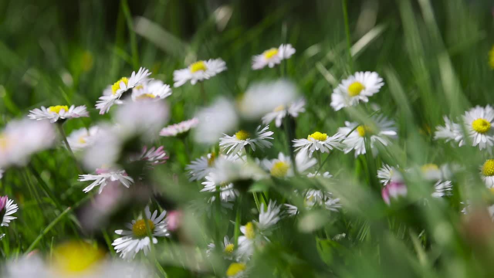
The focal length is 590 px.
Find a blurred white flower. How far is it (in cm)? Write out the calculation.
Location: (58, 112)
Endpoints: (27, 114), (87, 111)
Size in the image = √((87 - 27)² + (114 - 111)²) = 60 px
Real size ≈ 1.9 cm
Depth = focal length × real size / size in the image = 590 × 1.9 / 60 = 18.7 cm
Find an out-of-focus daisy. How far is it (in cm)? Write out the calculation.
Location: (374, 136)
Endpoints: (342, 142), (395, 127)
Size in the image = √((395 - 342)² + (142 - 127)²) = 55 px
Real size ≈ 1.8 cm
Depth = focal length × real size / size in the image = 590 × 1.8 / 55 = 19.3 cm
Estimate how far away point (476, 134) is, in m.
0.20
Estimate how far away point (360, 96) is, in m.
0.21
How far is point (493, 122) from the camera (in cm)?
20.0
